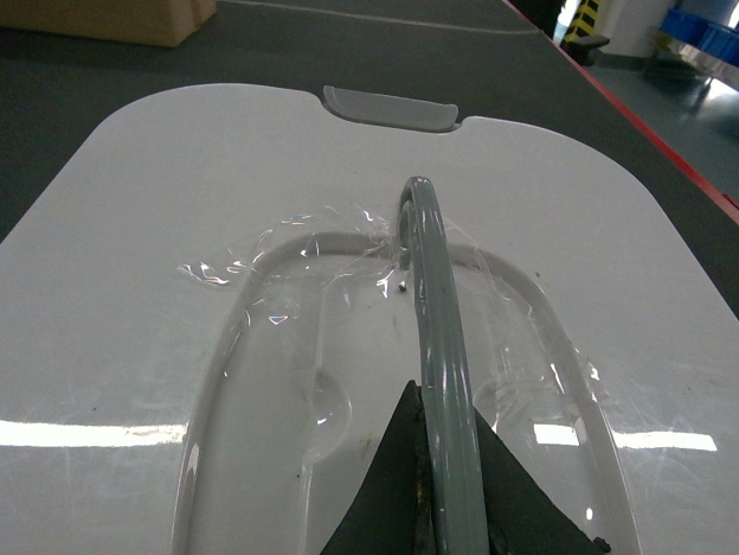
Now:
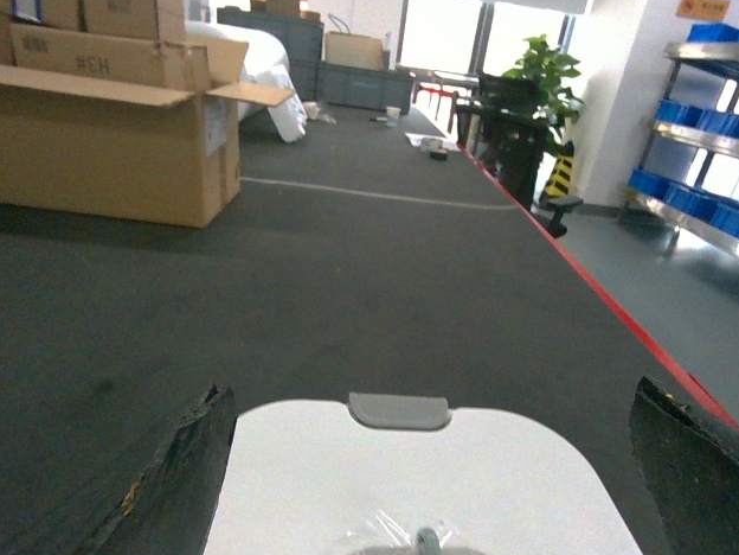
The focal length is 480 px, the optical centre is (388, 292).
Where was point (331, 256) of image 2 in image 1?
[323, 75]
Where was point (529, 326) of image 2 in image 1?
hidden
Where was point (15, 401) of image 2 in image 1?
out of view
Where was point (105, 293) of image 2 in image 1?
[66, 107]
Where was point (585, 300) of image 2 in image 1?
[611, 118]
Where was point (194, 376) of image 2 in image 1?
hidden
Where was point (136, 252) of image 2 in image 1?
[99, 69]
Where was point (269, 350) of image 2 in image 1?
hidden
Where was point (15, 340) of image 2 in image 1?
out of view
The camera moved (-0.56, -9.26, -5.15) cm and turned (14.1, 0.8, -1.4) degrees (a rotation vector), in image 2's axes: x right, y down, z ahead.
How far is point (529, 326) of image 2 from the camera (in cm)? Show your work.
Match in image 1: hidden, so can't triangulate
Depth by eye: about 77.0 cm
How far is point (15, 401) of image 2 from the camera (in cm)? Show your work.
Match in image 1: out of view, so can't triangulate
Depth by eye: about 48.6 cm
